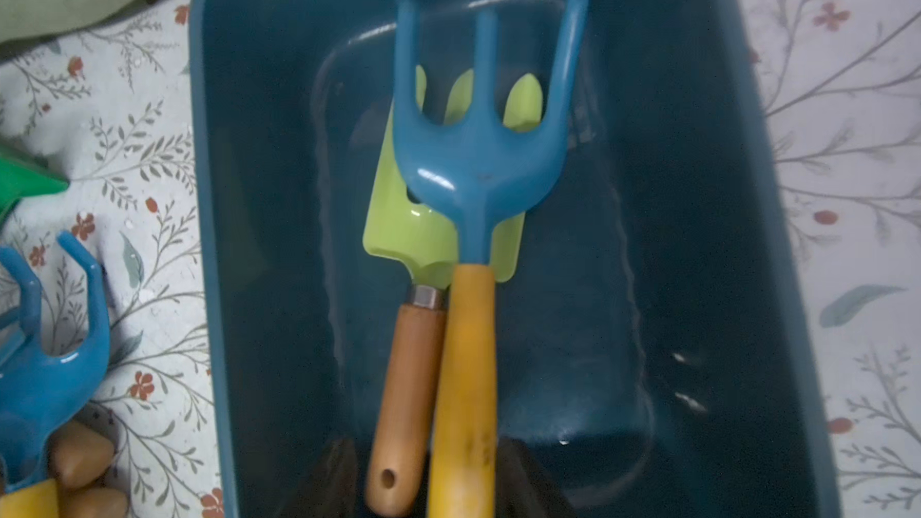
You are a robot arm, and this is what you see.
<question>Measured only along the gripper's pointing direction, how far away from the fingertips is the blue rake at pixel (x=473, y=175)? Reply in plain English.</question>
<answer>I'd say 6.2 centimetres.</answer>
<question>What is the up/down distance the TCP must travel in the tool frame to align with the storage box at pixel (x=212, y=292)? Reply in plain English.</question>
<answer>I'd say 3.0 centimetres up.</answer>
<question>To line the hand up with the blue rake at pixel (x=473, y=175), how far left or right, and how far up or down? Reply in plain English.</question>
<answer>Move 1.7 centimetres right and 5.9 centimetres up.</answer>
<question>in gripper frame, up/down to the lime-green trowel at pixel (x=398, y=230)? Reply in plain English.</question>
<answer>Target offset 3.0 centimetres up.</answer>
<question>What's the left-right separation from the fingertips to the lime-green trowel at pixel (x=398, y=230)? Reply in plain English.</question>
<answer>Roughly 1.3 centimetres left for the lime-green trowel at pixel (x=398, y=230).</answer>
